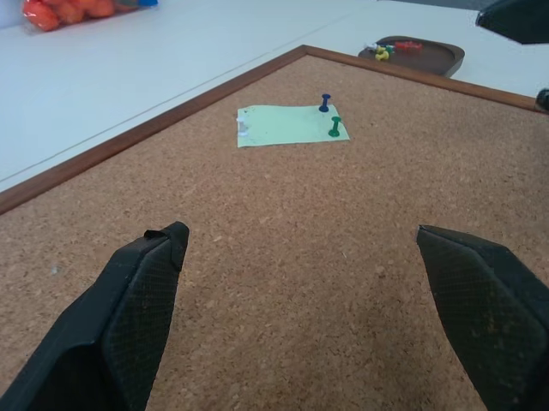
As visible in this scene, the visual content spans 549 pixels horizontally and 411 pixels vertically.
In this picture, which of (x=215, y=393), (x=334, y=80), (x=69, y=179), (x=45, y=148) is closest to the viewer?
(x=215, y=393)

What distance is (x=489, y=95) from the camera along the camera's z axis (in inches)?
10.35

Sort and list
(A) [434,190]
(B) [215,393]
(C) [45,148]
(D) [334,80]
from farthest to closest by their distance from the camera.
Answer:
(D) [334,80] > (C) [45,148] > (A) [434,190] > (B) [215,393]

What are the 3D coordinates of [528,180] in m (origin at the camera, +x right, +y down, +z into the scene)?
(0.146, -0.016, 0.194)

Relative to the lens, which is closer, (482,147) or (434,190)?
(434,190)

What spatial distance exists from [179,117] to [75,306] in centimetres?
22.1

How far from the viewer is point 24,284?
15.4 centimetres

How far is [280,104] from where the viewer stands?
0.272 m

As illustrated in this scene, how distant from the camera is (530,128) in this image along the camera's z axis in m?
0.234

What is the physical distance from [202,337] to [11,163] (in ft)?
0.694

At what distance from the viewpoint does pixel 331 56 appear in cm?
33.3

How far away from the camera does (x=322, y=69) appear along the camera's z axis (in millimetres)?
320

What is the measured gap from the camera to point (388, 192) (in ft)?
0.627

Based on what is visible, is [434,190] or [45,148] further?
[45,148]

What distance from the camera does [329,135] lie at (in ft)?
0.775

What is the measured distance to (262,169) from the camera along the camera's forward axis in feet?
0.689

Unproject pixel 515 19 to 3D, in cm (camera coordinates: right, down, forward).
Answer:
(11.9, -9.4, 16.7)

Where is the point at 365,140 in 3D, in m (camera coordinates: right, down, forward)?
(0.061, -0.045, 0.230)

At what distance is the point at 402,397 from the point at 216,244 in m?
0.101

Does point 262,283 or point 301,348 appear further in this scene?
point 262,283

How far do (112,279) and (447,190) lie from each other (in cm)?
17.9

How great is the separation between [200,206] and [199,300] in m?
0.060

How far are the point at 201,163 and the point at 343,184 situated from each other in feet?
0.298
